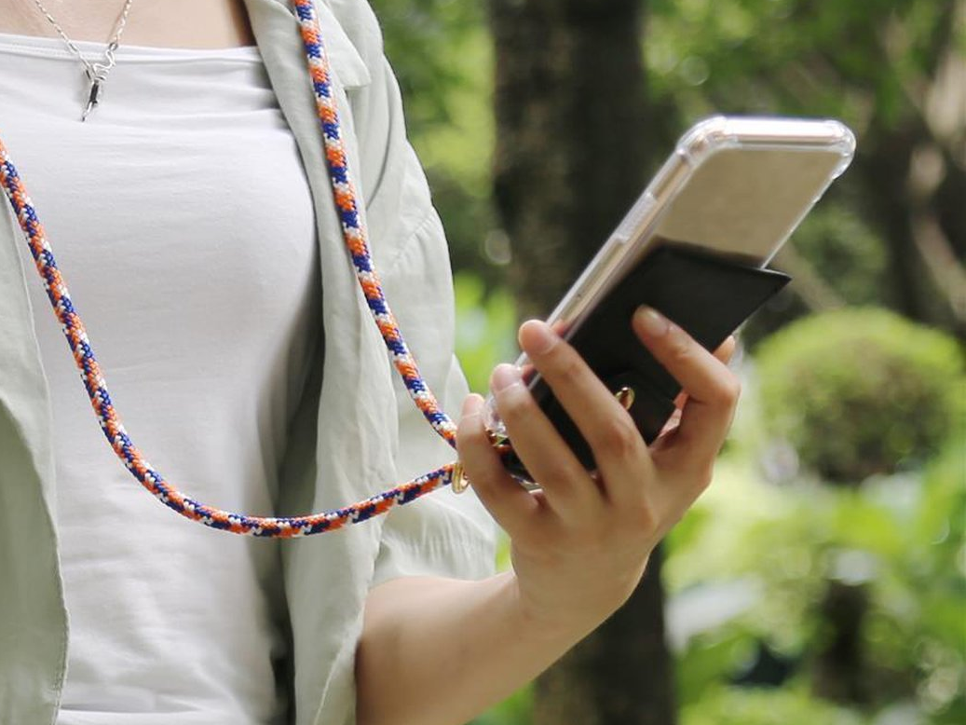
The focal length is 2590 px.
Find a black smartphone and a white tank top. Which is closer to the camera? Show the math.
Black smartphone: at (690, 256), depth ≈ 91.2 cm
White tank top: at (170, 363), depth ≈ 106.8 cm
Depths: 91.2 < 106.8
Answer: black smartphone
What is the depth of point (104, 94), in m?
1.081
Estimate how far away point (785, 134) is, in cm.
88.7
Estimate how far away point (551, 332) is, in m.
0.935
